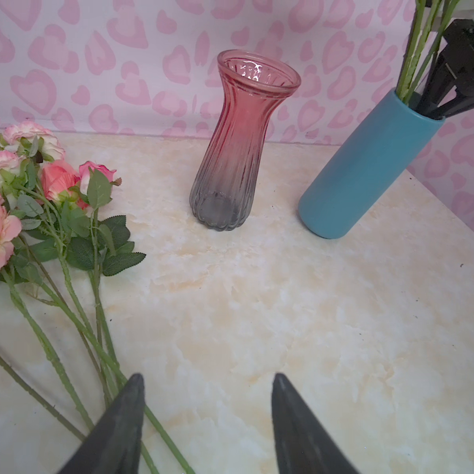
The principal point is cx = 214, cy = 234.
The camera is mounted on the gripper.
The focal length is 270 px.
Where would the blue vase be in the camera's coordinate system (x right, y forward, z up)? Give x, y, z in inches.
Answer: 9.2, 13.7, 4.4
